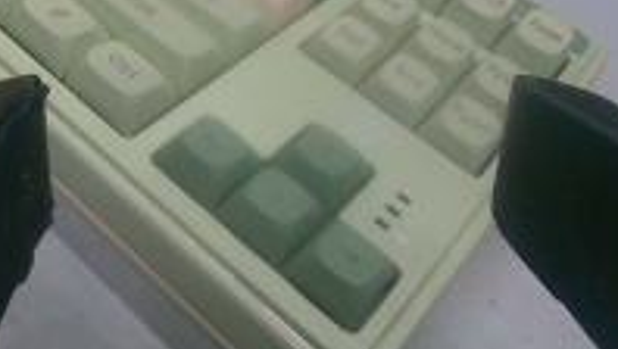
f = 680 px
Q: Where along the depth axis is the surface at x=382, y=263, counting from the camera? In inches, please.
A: 5.7
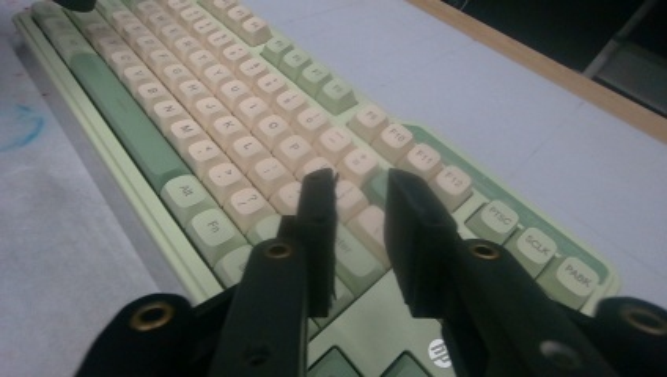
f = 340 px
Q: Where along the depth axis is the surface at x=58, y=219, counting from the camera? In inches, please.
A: 6.4
